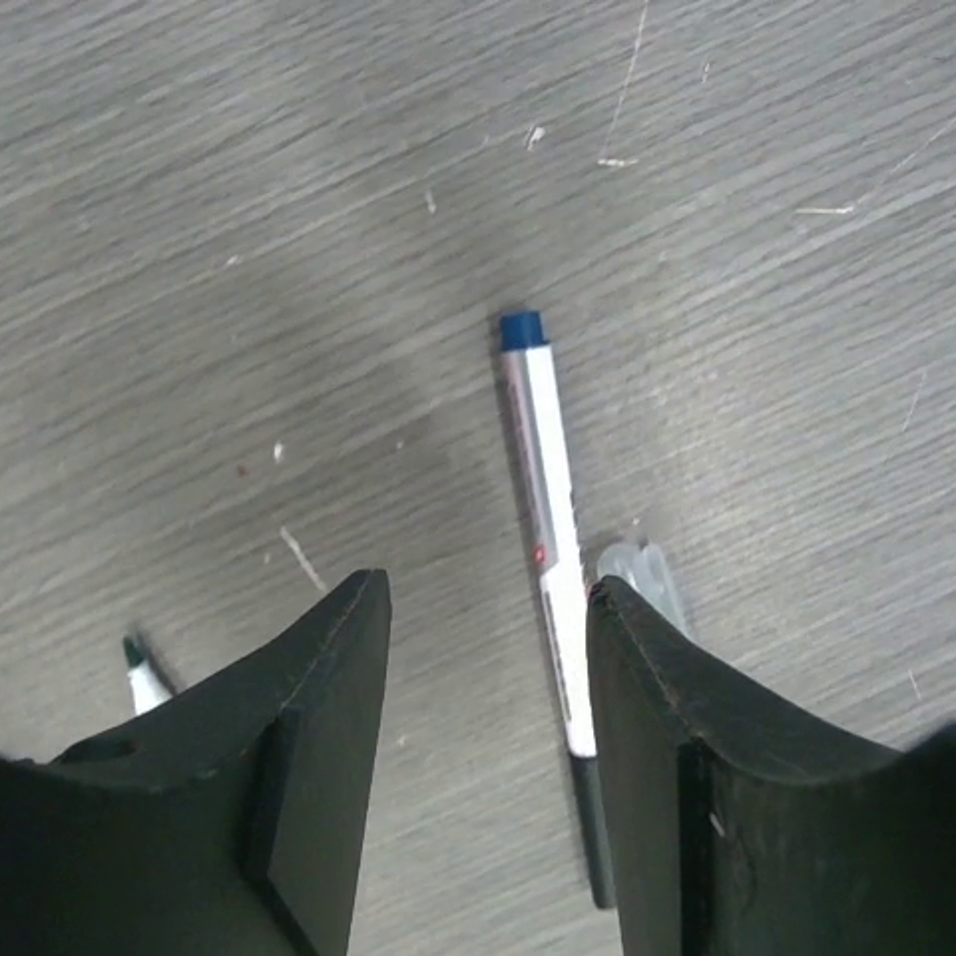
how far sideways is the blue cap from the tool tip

right: 0.7 cm

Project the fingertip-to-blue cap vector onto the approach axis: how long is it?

around 5.8 cm

